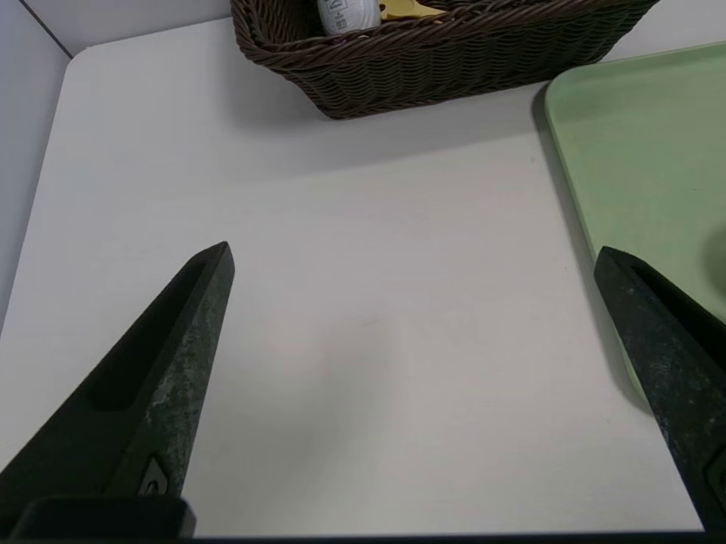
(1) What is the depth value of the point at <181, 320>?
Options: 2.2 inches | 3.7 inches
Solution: 3.7 inches
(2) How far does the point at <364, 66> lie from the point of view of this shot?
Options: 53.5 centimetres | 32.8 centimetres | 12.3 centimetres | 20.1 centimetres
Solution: 32.8 centimetres
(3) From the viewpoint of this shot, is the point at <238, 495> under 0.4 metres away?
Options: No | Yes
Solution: Yes
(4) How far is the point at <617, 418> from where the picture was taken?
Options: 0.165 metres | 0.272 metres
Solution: 0.272 metres
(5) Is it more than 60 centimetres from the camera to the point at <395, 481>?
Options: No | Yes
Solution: No
